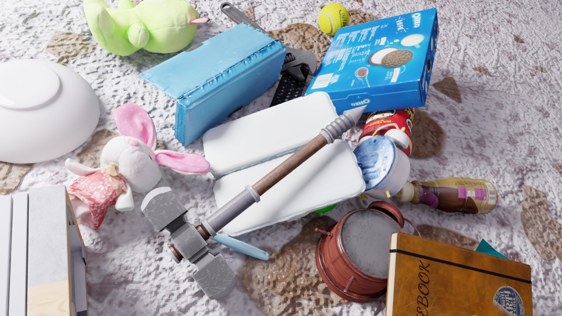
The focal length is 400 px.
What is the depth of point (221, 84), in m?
0.612
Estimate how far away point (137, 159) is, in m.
0.479
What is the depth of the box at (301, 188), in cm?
57.8
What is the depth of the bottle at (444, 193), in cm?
65.6
